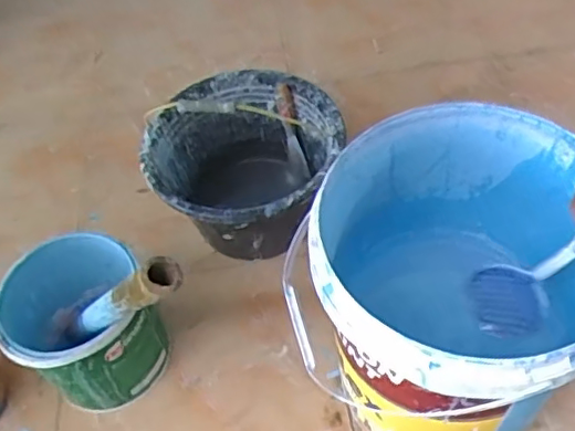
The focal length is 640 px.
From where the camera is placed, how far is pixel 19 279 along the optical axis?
854mm

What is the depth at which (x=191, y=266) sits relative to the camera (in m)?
1.039

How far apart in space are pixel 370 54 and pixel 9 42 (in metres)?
0.827

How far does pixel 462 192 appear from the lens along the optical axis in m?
0.797

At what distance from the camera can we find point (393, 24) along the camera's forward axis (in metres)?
1.387

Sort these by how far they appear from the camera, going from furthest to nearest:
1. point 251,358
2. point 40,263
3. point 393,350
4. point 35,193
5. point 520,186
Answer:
point 35,193 > point 251,358 > point 40,263 > point 520,186 > point 393,350

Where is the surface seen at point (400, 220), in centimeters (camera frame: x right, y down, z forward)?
(14.8, 0.6, 83.2)

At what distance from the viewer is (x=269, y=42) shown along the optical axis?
132.1 centimetres

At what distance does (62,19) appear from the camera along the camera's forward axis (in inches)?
58.14

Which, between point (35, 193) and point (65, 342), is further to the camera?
point (35, 193)

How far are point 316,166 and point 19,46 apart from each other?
82.9cm

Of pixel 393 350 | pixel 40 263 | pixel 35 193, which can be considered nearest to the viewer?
pixel 393 350

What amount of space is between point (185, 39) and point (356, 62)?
0.368 meters

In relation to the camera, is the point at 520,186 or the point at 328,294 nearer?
the point at 328,294

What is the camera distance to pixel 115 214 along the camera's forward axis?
3.741ft

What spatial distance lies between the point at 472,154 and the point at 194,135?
0.480m

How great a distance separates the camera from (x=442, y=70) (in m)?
1.281

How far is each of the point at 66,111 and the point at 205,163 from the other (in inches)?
20.98

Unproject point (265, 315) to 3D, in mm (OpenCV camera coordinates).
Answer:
(-33, 152, 977)

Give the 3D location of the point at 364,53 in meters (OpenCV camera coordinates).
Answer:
(0.162, -0.341, 1.350)

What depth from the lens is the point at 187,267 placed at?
1035mm

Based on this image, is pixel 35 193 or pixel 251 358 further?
pixel 35 193

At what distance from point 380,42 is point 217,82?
1.552 ft
